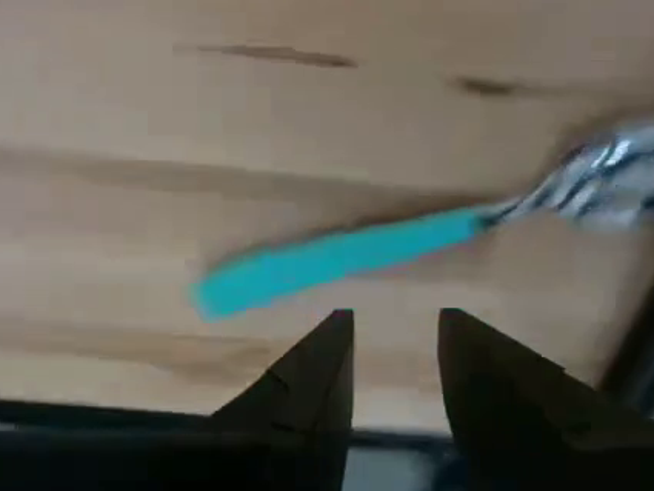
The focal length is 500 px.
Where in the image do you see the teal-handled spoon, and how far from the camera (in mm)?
(468, 227), 184 mm

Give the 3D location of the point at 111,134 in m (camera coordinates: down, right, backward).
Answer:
(-0.038, -0.074, -0.175)

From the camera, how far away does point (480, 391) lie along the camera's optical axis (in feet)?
0.257

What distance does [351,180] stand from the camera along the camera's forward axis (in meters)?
0.182

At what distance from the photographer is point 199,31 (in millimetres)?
154

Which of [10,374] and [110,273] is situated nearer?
[110,273]

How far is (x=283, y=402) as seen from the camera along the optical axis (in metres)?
0.064

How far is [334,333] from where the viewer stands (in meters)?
0.089

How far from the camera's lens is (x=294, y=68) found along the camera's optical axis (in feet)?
0.523

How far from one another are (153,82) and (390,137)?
8.0cm

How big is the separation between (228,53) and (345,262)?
0.284 ft

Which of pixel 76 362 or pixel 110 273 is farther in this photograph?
pixel 76 362

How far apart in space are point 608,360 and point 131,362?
229 mm

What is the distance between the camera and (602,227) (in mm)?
189

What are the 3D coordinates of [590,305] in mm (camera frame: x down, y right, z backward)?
(26, 115, -212)

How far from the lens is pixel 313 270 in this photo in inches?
7.88

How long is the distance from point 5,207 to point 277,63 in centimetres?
12.1

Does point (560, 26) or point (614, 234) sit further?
point (614, 234)
